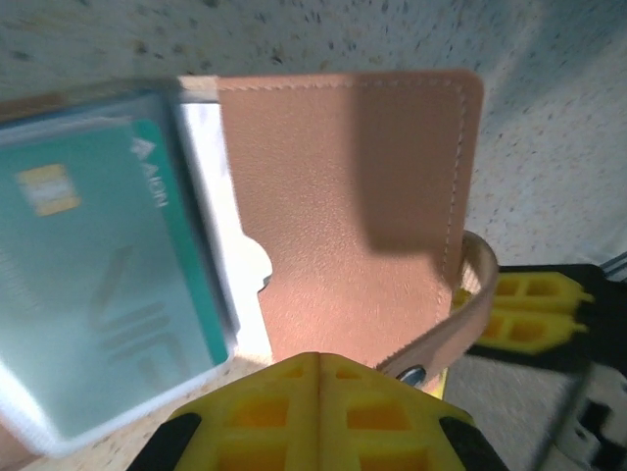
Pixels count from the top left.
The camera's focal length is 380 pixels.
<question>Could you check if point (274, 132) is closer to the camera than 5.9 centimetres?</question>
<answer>No.</answer>
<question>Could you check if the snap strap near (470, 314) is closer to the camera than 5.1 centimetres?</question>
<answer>No.</answer>
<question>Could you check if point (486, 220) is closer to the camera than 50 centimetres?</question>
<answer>Yes.</answer>
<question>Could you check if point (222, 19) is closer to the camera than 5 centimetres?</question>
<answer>No.</answer>
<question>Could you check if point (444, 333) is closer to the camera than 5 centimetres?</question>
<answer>No.</answer>
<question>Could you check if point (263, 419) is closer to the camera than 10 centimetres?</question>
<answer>Yes.</answer>
